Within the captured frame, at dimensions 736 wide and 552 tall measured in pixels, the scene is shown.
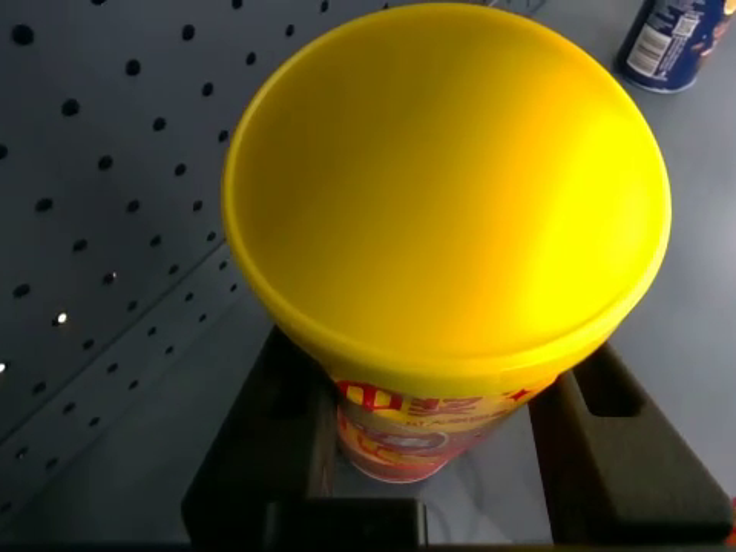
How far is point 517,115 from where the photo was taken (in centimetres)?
7.0

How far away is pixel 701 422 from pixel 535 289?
0.840ft

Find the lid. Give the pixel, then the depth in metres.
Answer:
[453, 200], 0.066 metres

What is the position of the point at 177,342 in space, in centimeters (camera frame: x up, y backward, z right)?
(-3.7, -28.1, -10.5)

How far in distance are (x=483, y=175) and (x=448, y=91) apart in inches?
0.59

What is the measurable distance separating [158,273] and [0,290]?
0.068 metres

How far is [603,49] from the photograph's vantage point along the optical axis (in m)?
0.431

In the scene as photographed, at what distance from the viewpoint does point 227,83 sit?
219 millimetres

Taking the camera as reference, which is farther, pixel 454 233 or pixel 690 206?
pixel 690 206

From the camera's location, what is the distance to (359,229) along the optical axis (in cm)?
6.5

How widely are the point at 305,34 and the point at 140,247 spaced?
0.411 ft

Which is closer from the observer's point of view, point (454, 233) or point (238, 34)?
point (454, 233)

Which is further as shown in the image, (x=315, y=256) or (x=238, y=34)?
(x=238, y=34)

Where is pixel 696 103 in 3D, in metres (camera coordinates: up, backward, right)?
(0.140, -0.394, 0.267)

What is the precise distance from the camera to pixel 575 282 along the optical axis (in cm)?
6.2

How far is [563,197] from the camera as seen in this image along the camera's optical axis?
0.066 meters

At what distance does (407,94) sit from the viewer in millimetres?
73

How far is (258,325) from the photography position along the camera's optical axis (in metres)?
0.297
